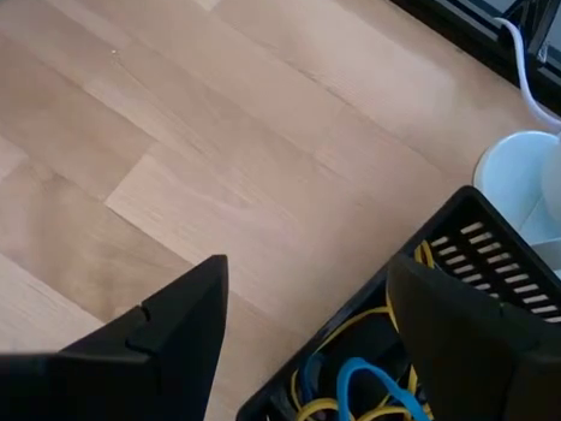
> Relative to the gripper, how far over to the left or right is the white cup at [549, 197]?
It's 5.8 inches to the right.
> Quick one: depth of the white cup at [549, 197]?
Roughly 8.8 inches from the viewpoint.
